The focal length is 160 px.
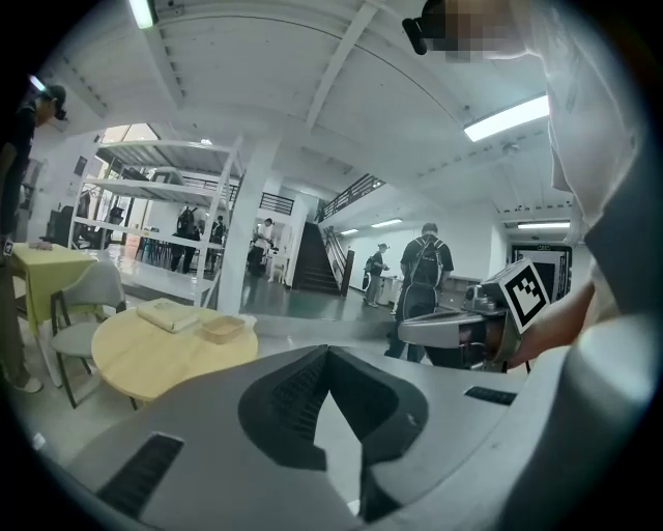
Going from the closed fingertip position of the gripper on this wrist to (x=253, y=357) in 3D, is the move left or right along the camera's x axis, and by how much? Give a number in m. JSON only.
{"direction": "left", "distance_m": 0.276}

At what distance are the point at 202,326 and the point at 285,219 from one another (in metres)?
7.35

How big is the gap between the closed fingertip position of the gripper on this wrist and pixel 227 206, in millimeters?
1776

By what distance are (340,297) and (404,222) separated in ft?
9.41

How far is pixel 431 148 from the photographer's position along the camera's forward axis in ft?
5.52

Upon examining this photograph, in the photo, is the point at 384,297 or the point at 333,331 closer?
the point at 333,331

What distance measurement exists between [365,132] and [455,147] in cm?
125.9

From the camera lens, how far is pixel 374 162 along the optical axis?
219.3 centimetres

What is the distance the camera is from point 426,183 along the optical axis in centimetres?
226.3

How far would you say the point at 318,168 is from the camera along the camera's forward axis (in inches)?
238.56

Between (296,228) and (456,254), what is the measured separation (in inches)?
154.07

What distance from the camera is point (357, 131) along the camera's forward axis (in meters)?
1.74

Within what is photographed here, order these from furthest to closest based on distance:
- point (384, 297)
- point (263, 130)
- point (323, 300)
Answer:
point (384, 297) → point (323, 300) → point (263, 130)

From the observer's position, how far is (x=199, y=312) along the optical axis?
1.969 ft

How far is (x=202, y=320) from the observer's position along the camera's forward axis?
1.755ft

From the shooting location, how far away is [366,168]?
2189 mm

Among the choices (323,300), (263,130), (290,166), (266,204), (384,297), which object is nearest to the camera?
(263,130)

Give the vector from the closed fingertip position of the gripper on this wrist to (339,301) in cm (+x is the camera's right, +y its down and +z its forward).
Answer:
(14.0, 79.4, 342.9)

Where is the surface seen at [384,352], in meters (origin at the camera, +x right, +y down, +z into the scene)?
(0.768, 1.296, 2.073)

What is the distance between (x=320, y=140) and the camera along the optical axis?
6.016 ft

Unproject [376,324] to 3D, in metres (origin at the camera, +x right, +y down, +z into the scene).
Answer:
(0.735, 1.004, 2.486)

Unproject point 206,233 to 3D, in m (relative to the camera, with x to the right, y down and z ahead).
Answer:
(-1.012, -0.246, 1.044)

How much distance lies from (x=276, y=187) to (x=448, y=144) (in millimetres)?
7376

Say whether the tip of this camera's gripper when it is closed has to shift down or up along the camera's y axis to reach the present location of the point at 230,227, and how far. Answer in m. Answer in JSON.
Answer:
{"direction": "up", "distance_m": 0.450}

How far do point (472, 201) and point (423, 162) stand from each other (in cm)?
161.9

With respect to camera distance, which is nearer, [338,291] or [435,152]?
[435,152]

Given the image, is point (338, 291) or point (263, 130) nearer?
point (263, 130)
